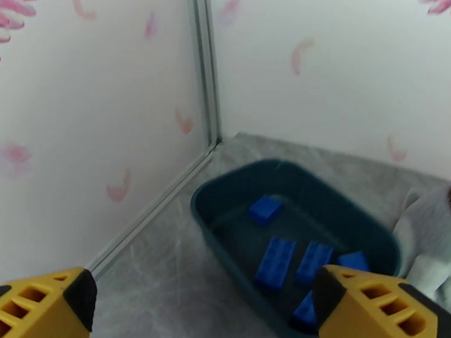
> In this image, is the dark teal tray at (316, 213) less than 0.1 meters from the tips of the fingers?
no
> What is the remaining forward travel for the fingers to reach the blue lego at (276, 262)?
4.7 inches
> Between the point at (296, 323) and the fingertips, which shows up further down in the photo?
the point at (296, 323)
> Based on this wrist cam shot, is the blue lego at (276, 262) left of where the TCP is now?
no
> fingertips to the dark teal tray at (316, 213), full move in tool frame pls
right 5.8 inches; down 5.0 inches; forward 7.4 inches
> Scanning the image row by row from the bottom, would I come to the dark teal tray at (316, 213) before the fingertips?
no
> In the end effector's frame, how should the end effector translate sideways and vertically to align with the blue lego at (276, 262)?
right 3.0 inches; down 5.4 inches
